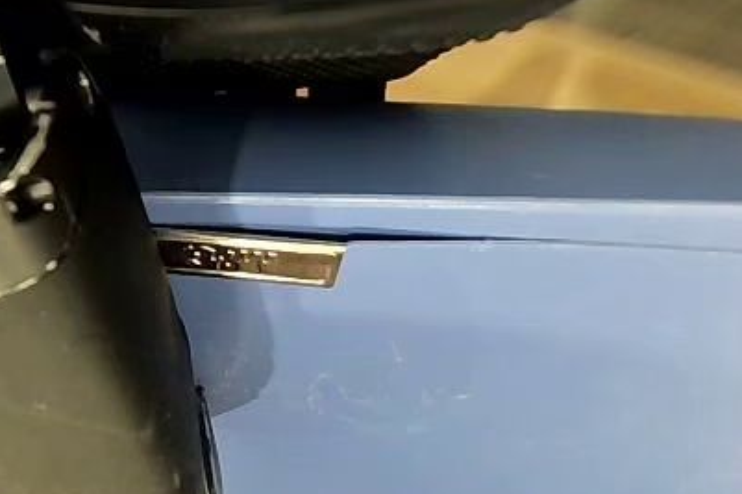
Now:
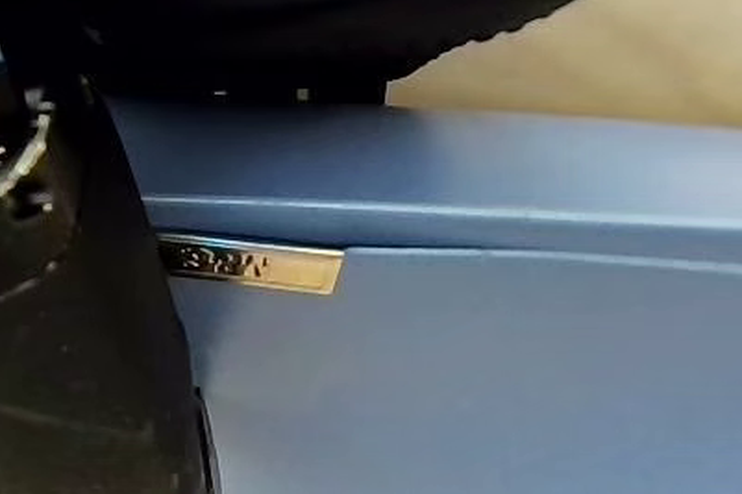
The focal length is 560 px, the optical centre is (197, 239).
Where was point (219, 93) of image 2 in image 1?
on the gripper
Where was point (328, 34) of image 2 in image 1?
on the gripper
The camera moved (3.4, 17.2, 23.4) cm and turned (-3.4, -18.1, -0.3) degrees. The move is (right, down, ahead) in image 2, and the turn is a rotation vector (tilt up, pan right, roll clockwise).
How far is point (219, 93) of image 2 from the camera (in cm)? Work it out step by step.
Same point in image 1: it moves with the camera, so can't triangulate
Estimated depth ≈ 7.6 cm
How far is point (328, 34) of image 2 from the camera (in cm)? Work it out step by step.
Same point in image 1: it moves with the camera, so can't triangulate
Estimated depth ≈ 6.1 cm
